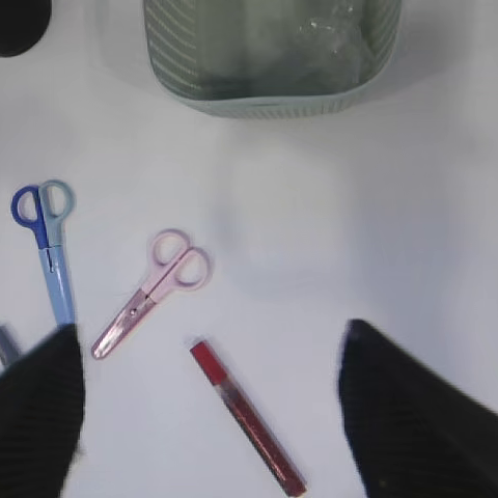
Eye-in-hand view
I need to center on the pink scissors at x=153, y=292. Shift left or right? Confirmed: left.
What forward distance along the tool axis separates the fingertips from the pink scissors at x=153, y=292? Around 0.245 meters forward.
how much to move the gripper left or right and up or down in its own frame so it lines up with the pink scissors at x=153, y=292 Move the gripper 0.041 meters left and 0.137 meters down.
